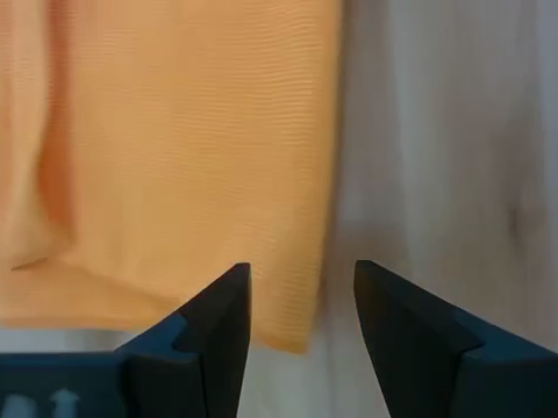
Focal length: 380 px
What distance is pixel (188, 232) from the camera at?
Around 16.3cm

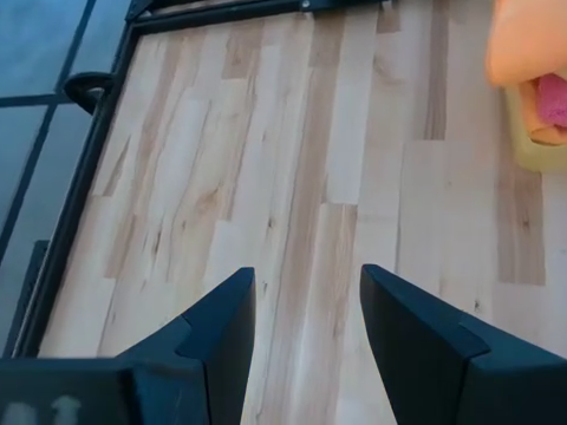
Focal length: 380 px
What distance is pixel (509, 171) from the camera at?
Around 39.5cm

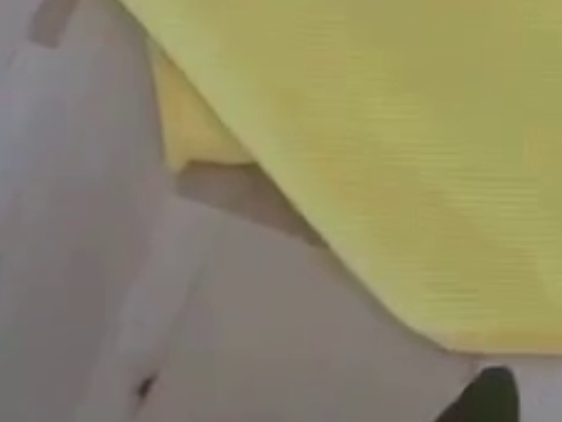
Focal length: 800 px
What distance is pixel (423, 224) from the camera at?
Around 21.0cm

